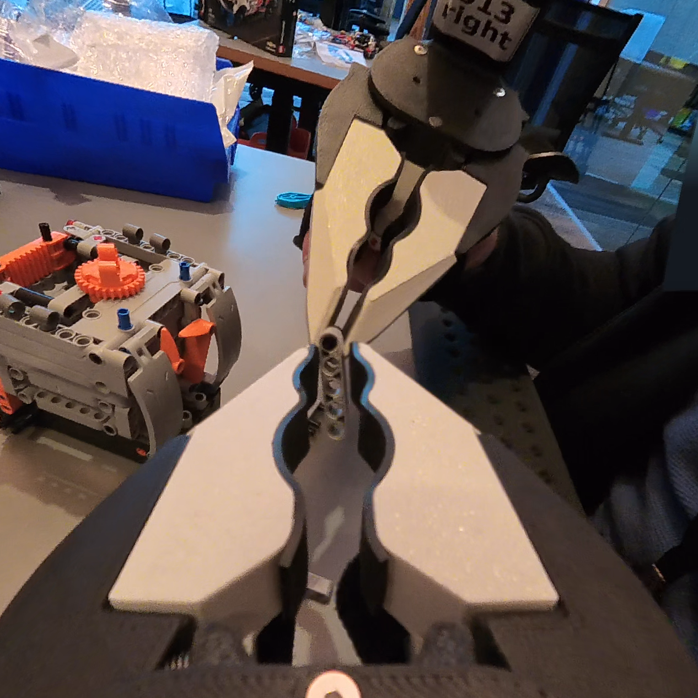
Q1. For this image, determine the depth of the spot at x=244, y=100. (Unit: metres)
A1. 2.406 m

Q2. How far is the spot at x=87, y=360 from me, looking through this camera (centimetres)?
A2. 18.0 cm

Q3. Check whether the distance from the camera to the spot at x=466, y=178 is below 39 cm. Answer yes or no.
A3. Yes

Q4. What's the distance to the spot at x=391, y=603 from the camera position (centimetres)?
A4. 6.8 cm

